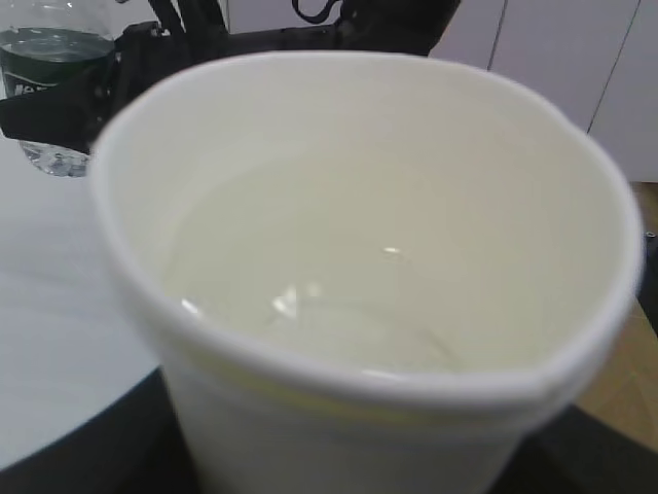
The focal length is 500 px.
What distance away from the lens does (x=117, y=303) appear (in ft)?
1.153

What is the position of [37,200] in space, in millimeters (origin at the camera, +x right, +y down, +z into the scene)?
(-252, -26, 441)

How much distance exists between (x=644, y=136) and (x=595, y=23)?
0.267 metres

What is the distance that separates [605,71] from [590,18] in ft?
0.361

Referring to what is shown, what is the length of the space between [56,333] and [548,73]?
3.278 feet

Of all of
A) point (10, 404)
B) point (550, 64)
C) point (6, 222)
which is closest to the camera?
point (10, 404)

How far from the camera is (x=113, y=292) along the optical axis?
1.179ft

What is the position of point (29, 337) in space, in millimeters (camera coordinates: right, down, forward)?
(-193, 69, 329)

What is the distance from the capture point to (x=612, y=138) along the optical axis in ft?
3.517

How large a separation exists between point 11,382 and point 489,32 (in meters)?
0.975

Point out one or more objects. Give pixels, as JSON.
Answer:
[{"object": "cup", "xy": [360, 297]}, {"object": "bottle", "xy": [49, 69]}]

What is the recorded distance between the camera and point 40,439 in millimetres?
275

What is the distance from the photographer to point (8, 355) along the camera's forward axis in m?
0.318

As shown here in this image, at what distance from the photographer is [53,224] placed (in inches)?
16.39

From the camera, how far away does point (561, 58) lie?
1.003 meters

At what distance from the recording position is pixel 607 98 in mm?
1030

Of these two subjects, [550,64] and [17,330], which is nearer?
[17,330]

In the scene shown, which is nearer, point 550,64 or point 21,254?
point 21,254
